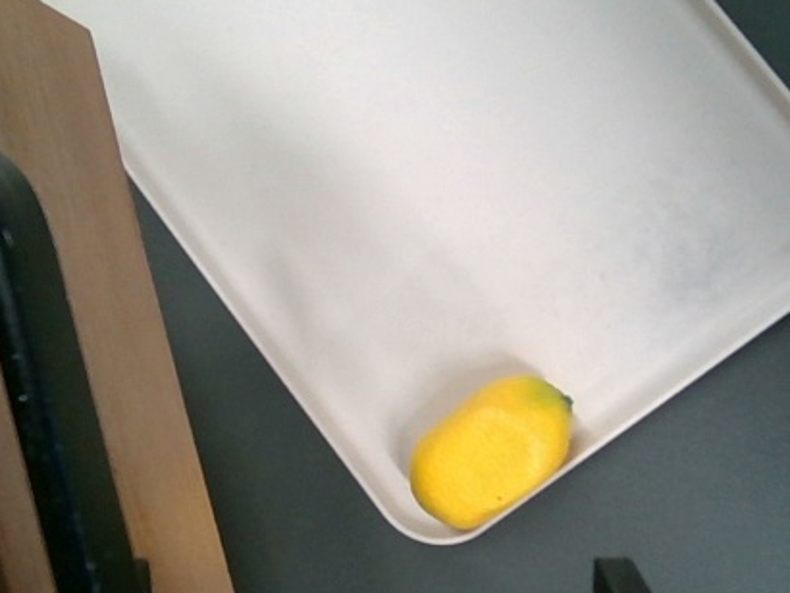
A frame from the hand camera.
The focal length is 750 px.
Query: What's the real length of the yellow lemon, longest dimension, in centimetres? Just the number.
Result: 8.3
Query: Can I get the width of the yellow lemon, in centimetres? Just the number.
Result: 4.8
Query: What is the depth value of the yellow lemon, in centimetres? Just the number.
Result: 32.7
